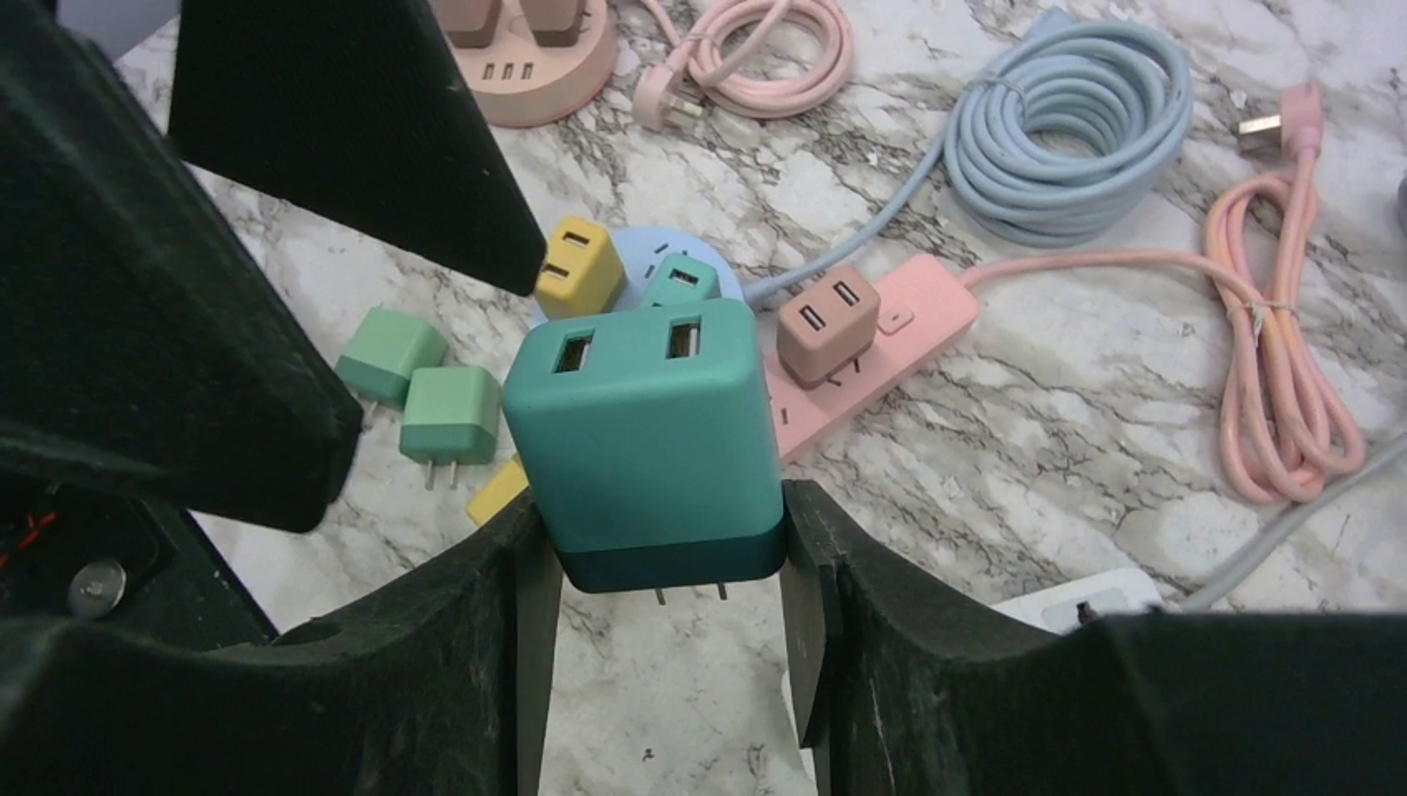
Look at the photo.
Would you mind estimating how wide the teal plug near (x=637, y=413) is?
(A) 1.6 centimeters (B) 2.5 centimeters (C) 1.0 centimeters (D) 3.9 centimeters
D
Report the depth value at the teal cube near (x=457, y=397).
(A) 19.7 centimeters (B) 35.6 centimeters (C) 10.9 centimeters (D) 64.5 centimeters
B
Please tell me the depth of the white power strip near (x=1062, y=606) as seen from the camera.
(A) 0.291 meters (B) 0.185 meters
A
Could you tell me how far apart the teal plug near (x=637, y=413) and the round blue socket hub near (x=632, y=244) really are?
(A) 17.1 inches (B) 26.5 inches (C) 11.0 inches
C
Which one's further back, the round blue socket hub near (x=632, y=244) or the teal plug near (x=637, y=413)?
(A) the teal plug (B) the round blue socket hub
B
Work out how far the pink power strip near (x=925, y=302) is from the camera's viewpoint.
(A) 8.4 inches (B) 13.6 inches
B
